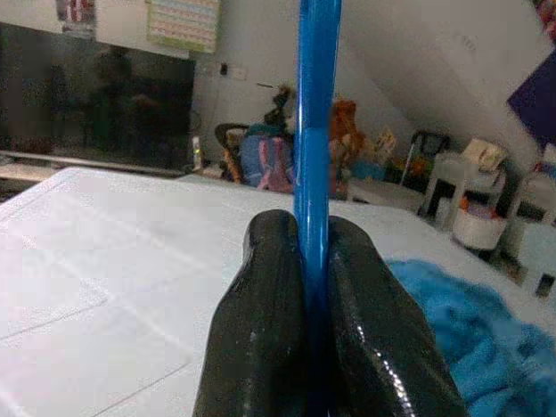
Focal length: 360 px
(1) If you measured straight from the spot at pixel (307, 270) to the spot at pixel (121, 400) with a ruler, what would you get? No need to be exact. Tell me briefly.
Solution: Close to 246mm.
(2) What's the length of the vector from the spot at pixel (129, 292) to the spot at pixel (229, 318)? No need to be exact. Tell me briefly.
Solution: About 350mm apart.
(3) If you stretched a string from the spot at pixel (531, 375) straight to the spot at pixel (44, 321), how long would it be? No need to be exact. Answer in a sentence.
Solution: The distance is about 421mm.
